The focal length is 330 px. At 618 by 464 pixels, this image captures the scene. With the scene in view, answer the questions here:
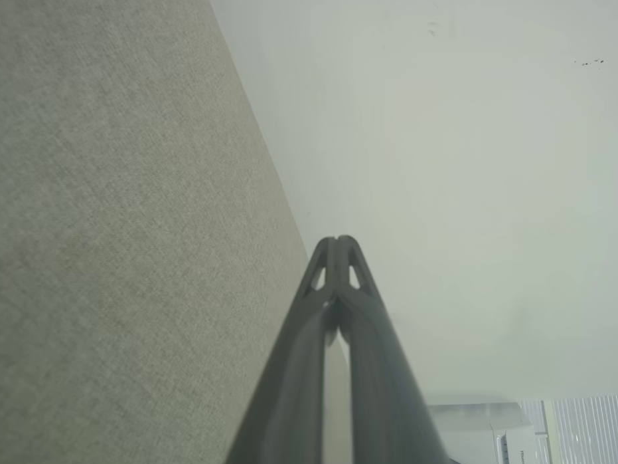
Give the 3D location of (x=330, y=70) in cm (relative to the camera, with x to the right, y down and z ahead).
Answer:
(3.7, -27.4, 54.2)

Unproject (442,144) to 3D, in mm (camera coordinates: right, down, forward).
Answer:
(249, -164, 578)

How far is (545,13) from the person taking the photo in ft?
1.41

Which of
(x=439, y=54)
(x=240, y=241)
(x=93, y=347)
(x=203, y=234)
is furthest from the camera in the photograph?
(x=439, y=54)

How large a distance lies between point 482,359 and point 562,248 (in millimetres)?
440

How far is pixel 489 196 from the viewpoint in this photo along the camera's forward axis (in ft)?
2.04

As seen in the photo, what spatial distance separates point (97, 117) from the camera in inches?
6.91

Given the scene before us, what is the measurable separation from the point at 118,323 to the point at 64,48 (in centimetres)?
13.4

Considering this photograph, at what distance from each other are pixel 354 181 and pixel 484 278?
406mm

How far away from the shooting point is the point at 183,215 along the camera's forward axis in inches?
8.94

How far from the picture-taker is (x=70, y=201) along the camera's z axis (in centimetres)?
15.8

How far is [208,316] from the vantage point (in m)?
0.23

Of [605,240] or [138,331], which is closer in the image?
[138,331]

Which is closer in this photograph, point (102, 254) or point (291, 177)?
point (102, 254)

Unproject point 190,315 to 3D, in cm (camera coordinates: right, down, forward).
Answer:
(-7.4, 5.3, 21.9)

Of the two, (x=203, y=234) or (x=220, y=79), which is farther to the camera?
(x=220, y=79)

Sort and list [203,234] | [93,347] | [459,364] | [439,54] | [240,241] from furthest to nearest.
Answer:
[459,364]
[439,54]
[240,241]
[203,234]
[93,347]

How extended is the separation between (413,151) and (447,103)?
0.339 ft

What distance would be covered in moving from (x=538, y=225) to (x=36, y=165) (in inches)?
30.63

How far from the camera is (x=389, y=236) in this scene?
2.366 ft

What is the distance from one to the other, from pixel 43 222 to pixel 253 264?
6.98 inches

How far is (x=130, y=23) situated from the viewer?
8.03 inches

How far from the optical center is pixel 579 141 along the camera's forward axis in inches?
20.61
